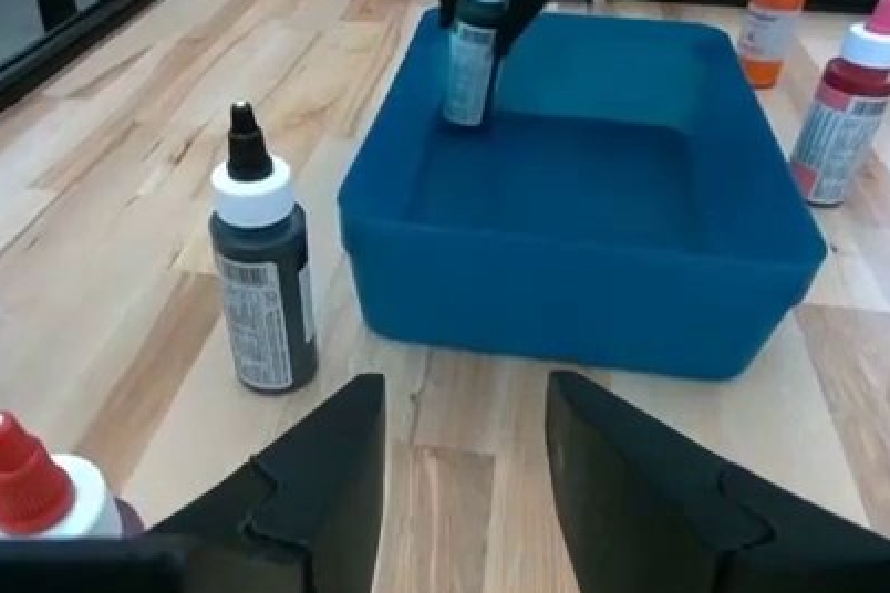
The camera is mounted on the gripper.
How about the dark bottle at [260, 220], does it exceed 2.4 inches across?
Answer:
no
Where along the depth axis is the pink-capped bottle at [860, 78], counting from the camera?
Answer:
Approximately 14 inches.
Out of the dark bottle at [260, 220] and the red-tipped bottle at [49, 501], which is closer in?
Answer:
The red-tipped bottle, I think.
